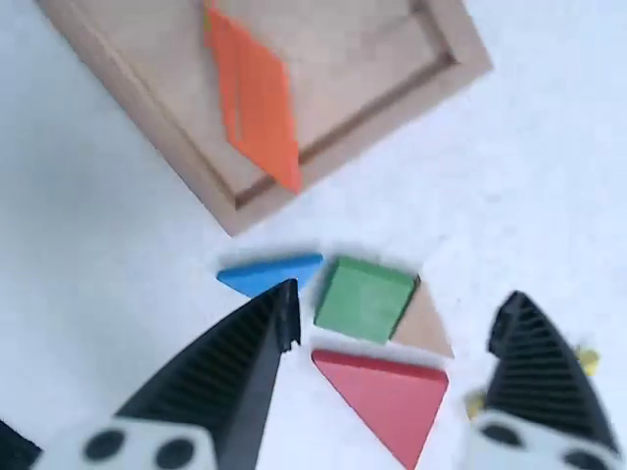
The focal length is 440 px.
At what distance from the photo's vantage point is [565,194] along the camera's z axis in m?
0.188

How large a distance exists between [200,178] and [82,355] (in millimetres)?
114

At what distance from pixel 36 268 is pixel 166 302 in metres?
0.059

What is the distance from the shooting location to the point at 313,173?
0.183 m

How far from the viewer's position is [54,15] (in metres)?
0.162

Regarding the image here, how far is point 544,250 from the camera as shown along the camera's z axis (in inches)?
7.79

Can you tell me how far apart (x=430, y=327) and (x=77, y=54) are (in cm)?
18.9

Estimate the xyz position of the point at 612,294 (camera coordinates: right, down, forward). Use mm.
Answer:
(141, 30, 207)

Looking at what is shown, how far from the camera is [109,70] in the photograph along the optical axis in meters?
0.168

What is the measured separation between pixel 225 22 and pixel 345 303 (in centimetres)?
12.3

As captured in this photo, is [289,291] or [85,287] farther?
[85,287]

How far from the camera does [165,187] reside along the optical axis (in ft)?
0.616

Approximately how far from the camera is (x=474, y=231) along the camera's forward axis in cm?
19.5

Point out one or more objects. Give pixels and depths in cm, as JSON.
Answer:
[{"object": "tan triangle", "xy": [424, 328], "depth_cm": 21.3}, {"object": "blue triangle", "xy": [267, 273], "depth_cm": 19.5}, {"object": "green square", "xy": [364, 300], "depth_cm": 19.8}, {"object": "tray", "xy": [460, 49], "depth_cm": 16.3}]

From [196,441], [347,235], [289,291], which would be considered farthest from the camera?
[347,235]

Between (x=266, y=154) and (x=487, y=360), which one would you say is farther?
(x=487, y=360)

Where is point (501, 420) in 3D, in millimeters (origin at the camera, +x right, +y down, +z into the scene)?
(34, 33, 78)

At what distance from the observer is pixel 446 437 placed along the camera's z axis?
0.802ft
